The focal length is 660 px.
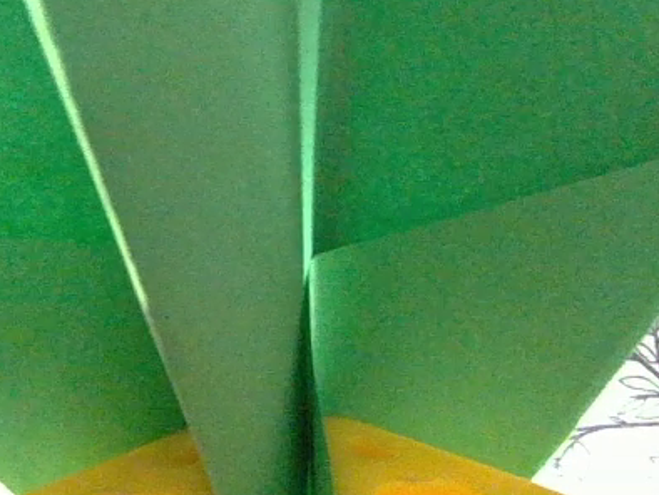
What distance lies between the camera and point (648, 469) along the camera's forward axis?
0.103m

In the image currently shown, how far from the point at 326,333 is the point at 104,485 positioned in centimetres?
3.6

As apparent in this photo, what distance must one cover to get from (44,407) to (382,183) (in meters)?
0.060

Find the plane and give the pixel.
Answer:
(281,102)

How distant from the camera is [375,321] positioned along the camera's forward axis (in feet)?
0.310

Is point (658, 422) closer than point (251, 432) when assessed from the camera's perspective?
No

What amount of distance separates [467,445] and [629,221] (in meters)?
0.039

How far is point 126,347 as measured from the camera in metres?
0.092

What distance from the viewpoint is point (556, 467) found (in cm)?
10.4

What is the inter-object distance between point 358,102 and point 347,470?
0.046m

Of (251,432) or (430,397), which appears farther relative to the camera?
(430,397)

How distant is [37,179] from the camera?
0.292ft

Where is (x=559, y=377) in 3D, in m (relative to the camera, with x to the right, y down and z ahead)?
(0.033, 0.018, 0.098)

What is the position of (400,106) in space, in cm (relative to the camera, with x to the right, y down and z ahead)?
(0.9, -1.9, 8.7)

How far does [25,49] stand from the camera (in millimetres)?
84

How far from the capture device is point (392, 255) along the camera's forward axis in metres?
0.093

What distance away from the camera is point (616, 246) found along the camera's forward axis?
92 mm
